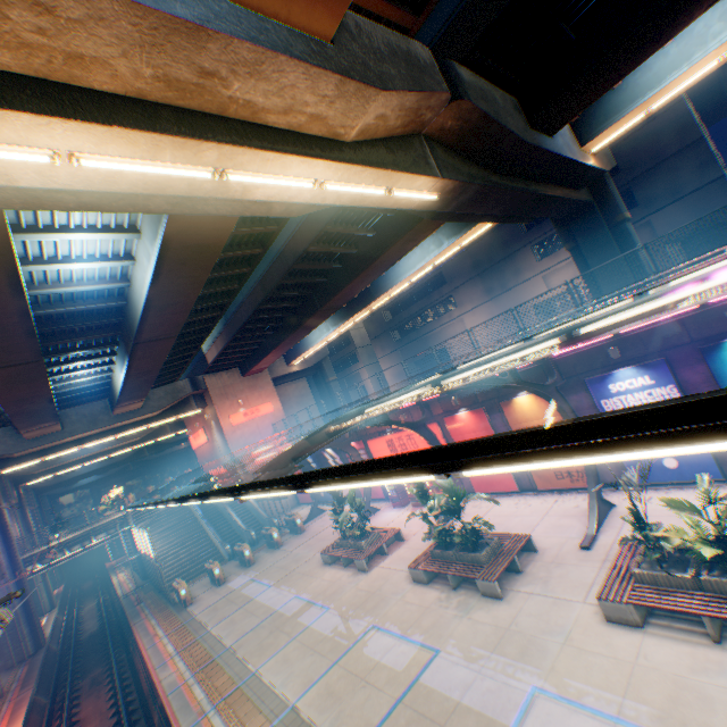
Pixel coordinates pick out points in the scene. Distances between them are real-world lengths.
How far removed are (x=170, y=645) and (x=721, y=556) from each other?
21.1 meters

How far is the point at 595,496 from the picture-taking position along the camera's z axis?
507 inches

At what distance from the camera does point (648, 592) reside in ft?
27.4

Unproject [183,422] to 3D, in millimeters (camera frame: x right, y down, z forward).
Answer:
(-23264, 7559, 46969)

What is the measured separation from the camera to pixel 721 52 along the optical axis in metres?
13.4

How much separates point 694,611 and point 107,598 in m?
46.4

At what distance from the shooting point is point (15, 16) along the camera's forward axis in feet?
14.5

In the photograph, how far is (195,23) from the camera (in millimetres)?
5234

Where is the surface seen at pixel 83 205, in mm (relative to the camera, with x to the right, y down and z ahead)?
(-5771, -3266, 7492)

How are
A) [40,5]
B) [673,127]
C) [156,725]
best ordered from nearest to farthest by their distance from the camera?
[40,5], [156,725], [673,127]

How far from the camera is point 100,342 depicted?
64.6ft

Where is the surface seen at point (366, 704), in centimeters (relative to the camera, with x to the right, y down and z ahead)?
(7, 864, 920)

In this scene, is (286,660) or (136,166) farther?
(286,660)

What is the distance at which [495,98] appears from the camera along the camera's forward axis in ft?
39.1

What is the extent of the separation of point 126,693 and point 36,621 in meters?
14.3

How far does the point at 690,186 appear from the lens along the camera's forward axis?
1008 inches

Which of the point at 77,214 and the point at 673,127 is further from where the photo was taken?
the point at 673,127

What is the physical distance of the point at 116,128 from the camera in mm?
5578

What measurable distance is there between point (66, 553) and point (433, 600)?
33.8 m

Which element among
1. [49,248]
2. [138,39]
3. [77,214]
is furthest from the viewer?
[49,248]

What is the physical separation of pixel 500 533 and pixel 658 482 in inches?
236

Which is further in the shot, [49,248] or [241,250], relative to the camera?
[241,250]

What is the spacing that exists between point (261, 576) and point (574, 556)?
16815 mm
